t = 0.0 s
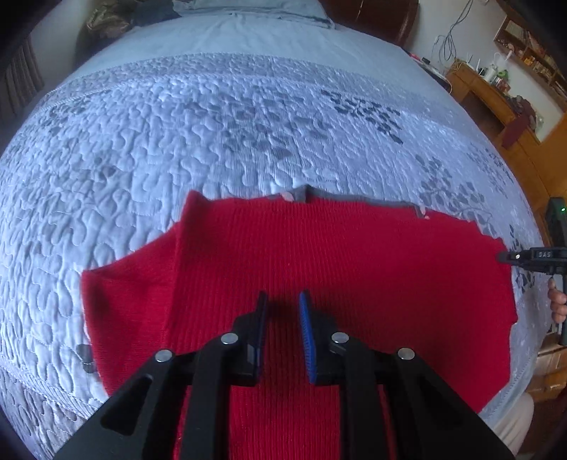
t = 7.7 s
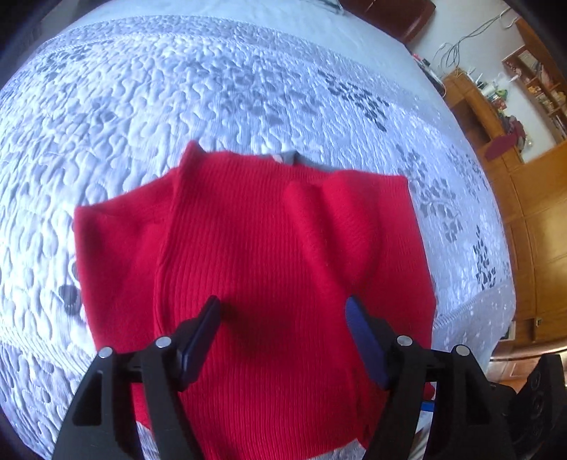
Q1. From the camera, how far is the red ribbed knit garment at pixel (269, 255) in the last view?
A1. 0.155m

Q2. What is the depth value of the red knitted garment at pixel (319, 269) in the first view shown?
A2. 0.157m

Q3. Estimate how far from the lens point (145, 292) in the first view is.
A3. 0.125m

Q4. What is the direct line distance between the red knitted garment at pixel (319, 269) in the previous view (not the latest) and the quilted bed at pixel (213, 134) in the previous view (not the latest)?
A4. 0.197m

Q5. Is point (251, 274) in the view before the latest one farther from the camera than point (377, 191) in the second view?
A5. No

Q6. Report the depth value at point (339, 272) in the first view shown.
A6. 0.159m

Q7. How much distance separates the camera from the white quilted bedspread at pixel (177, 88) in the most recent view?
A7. 0.195m

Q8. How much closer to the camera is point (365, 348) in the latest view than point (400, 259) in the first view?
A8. 0.096m

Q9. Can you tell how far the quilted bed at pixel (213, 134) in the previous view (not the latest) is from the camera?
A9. 0.228m

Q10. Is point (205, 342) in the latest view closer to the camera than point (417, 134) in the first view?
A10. Yes

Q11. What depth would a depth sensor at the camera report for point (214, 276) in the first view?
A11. 0.135m

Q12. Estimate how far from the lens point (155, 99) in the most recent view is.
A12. 0.179m

